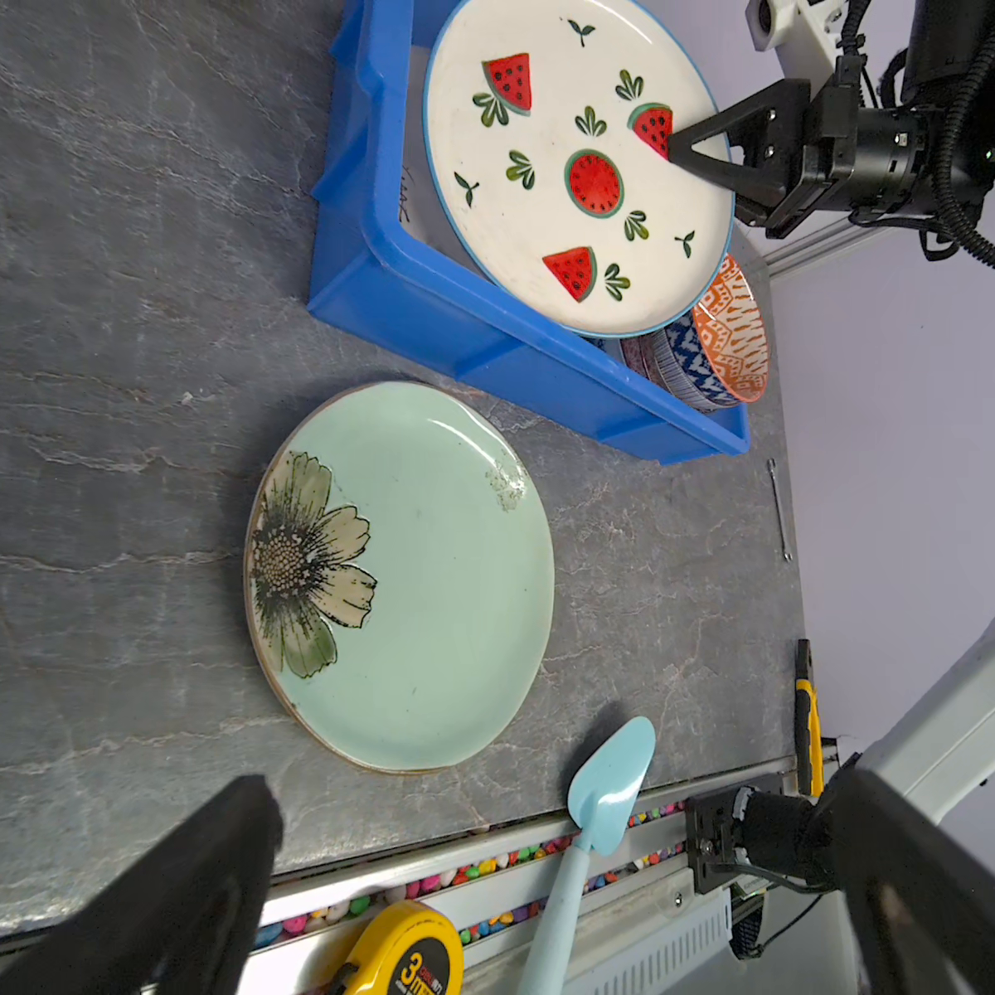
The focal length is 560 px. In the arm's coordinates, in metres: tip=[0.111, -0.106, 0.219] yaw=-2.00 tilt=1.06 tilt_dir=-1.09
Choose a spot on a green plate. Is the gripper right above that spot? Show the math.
Green plate: pixel (396, 541)
Going straight down, the gripper lands at: (150, 731)
Gap right in the picture ~ 0.102 m
Gap up in the picture ~ 0.089 m
Picture right, in the arm's axes = (cos(yaw), sin(yaw)) = (cos(-2.00), sin(-2.00)) = (-0.416, -0.909)
Picture up, in the arm's axes = (-sin(yaw), cos(yaw)) = (0.909, -0.416)
Move = gap right * picture right + gap up * picture up = 0.102 * (-0.416, -0.909) + 0.089 * (0.909, -0.416) = (0.038, -0.130) m
Target = tip + move = (0.111, -0.106) + (0.038, -0.130) = (0.149, -0.236) m
Length of the move = sqrt(0.038**2 + (-0.130)**2) = 0.135 m
Lined up (within 0.02 m)? 0.135 >= 0.02, so no
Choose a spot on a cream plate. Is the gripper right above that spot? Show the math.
Cream plate: pixel (562, 91)
Going straight down, the gripper lands at: (150, 731)
Gap right in the picture ~ 0.126 m
Gap up in the picture ~ 0.337 m
Picture right, in the arm's axes = (cos(yaw), sin(yaw)) = (cos(-2.00), sin(-2.00)) = (-0.416, -0.909)
Picture up, in the arm's axes = (-sin(yaw), cos(yaw)) = (0.909, -0.416)
Move = gap right * picture right + gap up * picture up = 0.126 * (-0.416, -0.909) + 0.337 * (0.909, -0.416) = (0.254, -0.255) m
Target = tip + move = (0.111, -0.106) + (0.254, -0.255) = (0.365, -0.361) m
Length of the move = sqrt(0.254**2 + (-0.255)**2) = 0.360 m
Lined up (within 0.02 m)? 0.360 >= 0.02, so no
